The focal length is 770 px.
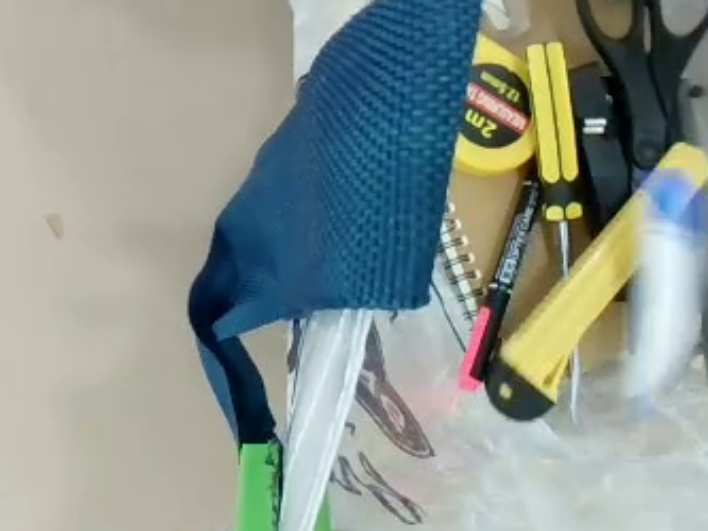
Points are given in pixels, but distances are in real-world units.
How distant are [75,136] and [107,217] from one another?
0.045 m

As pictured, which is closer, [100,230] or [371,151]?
[371,151]

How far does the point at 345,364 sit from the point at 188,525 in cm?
29.5

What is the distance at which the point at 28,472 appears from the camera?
0.368 metres

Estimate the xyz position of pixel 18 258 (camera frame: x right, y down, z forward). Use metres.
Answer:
(-0.171, -0.005, 0.365)

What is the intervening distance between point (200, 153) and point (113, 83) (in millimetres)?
58

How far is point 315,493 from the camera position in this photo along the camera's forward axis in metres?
0.116

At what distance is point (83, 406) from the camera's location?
0.369 metres

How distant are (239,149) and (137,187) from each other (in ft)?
0.178

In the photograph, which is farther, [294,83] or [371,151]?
[294,83]

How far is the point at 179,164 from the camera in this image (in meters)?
0.367

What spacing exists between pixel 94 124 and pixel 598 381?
10.98 inches

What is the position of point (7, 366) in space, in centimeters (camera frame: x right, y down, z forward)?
(-17.9, 5.2, 36.6)

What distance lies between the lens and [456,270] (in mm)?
356

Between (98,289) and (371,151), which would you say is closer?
(371,151)

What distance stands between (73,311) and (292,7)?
18.7 centimetres

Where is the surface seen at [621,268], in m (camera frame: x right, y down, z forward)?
(0.116, 0.001, 0.319)

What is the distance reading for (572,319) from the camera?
1.035ft

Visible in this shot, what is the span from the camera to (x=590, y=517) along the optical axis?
347mm

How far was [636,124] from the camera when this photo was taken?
0.330 meters

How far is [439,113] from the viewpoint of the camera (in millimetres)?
101
